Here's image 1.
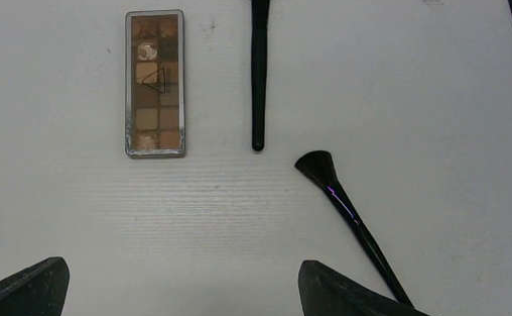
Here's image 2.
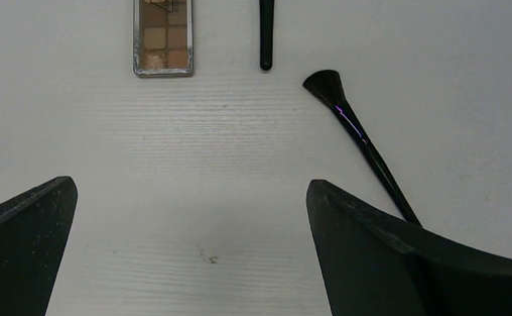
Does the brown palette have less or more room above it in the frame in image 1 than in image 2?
more
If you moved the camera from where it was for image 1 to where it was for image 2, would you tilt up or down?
down
